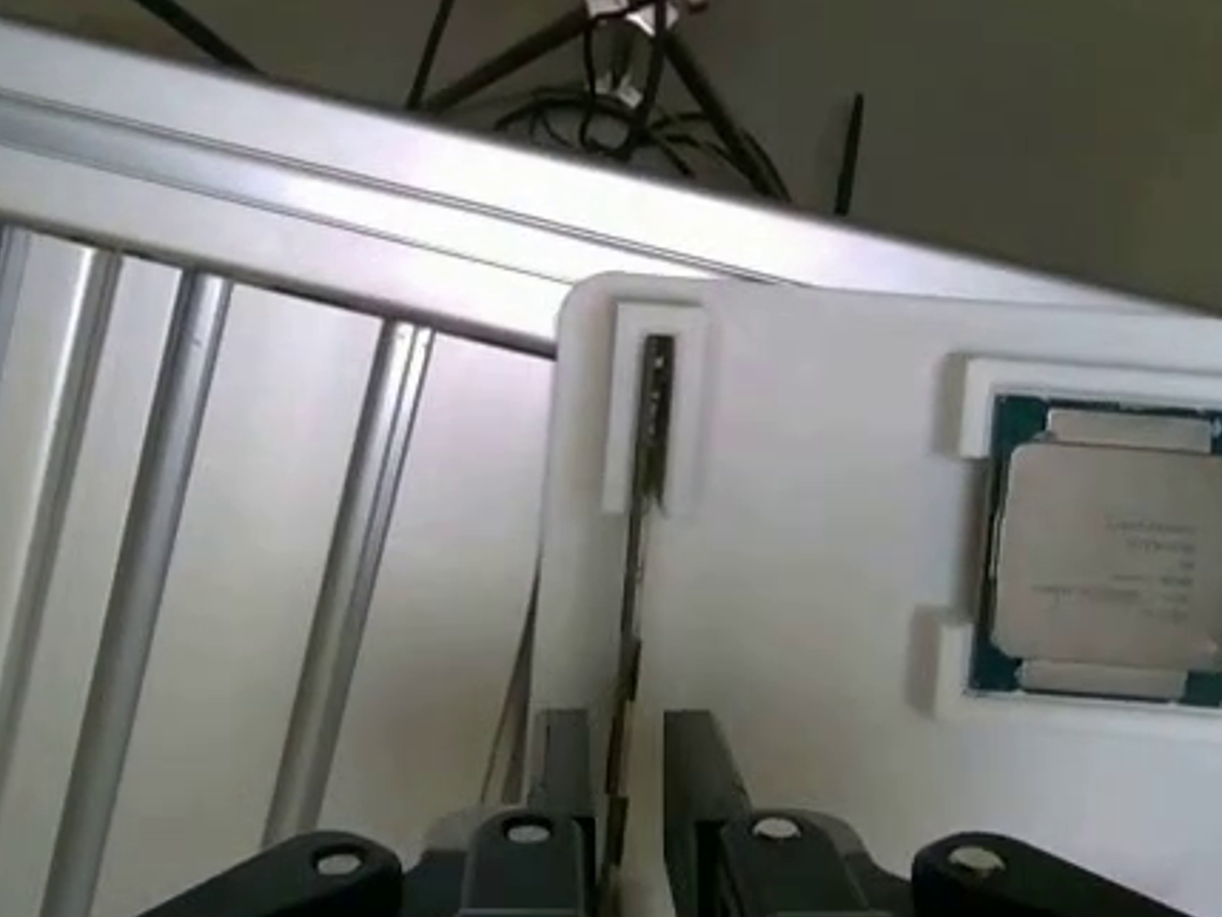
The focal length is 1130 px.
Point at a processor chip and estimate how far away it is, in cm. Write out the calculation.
Pixel: (1123, 502)
Edge pixels: (1102, 696), (1123, 406)
Size in the image = √((1123 - 1102)² + (696 - 406)²) = 291 px
Real size ≈ 5.1 cm
Distance = focal length · real size / size in the image = 1130 · 5.1 / 291 = 19.8 cm
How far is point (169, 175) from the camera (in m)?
0.21
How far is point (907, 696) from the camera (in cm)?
20.4
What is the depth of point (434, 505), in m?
0.21
